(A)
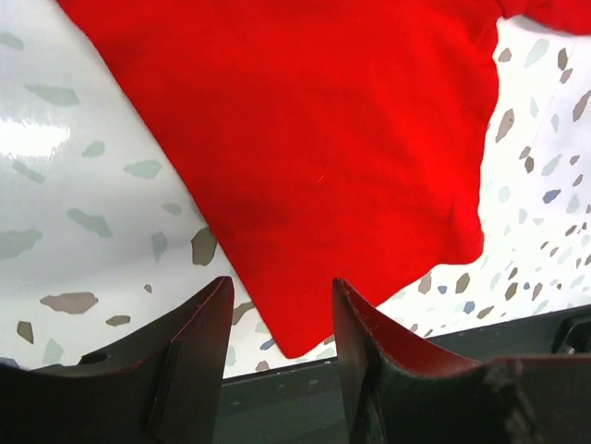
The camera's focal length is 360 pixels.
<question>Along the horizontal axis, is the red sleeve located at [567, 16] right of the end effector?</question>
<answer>yep</answer>
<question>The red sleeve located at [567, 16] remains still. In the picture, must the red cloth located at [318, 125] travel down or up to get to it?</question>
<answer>up</answer>
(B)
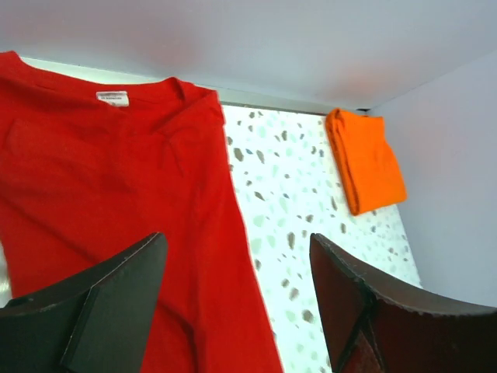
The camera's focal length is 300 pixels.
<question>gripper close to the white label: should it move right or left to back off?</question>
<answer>right</answer>
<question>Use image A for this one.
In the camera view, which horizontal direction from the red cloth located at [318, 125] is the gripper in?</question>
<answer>left</answer>
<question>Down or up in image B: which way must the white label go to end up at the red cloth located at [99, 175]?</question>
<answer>down</answer>
